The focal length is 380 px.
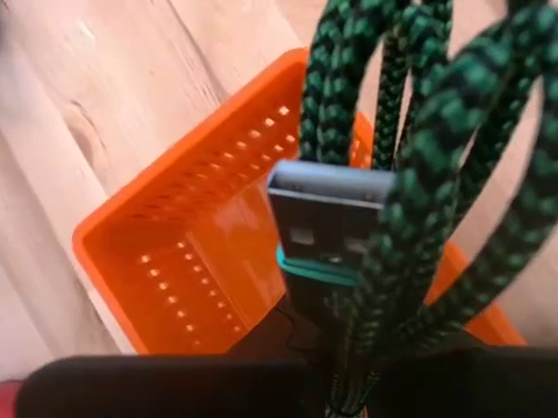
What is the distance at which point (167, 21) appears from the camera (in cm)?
20.6

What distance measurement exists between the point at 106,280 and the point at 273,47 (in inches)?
5.28

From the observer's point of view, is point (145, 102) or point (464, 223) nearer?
point (464, 223)

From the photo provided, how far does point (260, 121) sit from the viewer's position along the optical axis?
132 mm

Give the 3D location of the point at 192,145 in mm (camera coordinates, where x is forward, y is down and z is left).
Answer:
(124, -21, 28)

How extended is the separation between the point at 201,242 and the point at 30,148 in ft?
0.422

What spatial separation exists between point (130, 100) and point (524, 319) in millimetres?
232

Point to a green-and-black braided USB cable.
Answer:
[421, 174]

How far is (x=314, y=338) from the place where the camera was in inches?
2.45

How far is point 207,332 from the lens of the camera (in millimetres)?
166

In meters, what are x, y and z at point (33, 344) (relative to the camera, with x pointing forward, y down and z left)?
(0.245, 0.086, 0.155)

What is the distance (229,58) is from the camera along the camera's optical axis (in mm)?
198

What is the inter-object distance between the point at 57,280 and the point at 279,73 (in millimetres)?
201

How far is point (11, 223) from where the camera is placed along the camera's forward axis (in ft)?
0.797

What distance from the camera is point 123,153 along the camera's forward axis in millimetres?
219

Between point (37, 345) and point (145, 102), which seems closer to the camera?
point (145, 102)

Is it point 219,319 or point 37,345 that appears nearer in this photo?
point 219,319

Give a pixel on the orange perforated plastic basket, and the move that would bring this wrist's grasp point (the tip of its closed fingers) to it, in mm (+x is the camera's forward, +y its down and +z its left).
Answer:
(190, 273), offset (73, 12, 59)

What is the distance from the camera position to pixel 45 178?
0.768 feet
